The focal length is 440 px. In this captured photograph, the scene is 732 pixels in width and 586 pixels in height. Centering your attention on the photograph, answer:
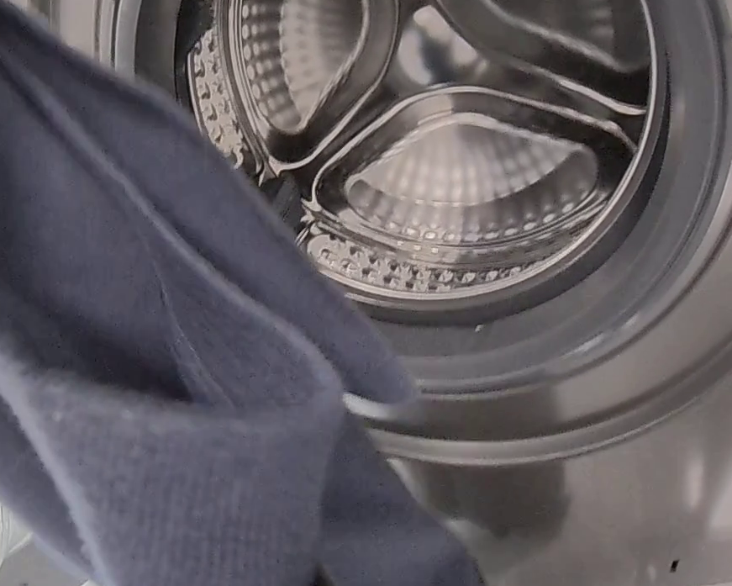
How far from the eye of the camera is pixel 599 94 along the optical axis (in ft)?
1.346

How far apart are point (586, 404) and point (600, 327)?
0.059 m

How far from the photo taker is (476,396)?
0.278 m

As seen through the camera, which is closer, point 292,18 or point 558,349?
point 558,349

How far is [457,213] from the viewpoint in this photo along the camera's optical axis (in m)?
0.503

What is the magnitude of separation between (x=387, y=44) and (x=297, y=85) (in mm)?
127

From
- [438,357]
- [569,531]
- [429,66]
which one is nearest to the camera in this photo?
[438,357]

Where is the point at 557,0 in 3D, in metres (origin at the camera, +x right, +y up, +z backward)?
(0.199, 0.265, -0.367)

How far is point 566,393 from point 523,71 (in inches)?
12.49

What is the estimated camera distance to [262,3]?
0.435m

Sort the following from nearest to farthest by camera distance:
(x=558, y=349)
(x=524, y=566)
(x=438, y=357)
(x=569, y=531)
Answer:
(x=558, y=349), (x=438, y=357), (x=569, y=531), (x=524, y=566)

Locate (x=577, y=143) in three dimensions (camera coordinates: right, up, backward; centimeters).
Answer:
(22.9, 15.0, -44.7)

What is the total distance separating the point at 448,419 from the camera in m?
0.300

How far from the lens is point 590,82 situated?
40.7cm

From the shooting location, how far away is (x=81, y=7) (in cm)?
19.2

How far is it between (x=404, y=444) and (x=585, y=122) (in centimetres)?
35.5

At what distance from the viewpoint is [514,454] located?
0.292 meters

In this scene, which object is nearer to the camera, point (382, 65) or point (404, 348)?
point (404, 348)

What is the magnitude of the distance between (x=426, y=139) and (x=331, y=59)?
141 mm

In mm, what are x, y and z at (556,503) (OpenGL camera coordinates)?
(145, -150, -308)

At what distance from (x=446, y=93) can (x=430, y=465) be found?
358 mm

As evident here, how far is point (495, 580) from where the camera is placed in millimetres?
408

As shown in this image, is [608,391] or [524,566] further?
[524,566]
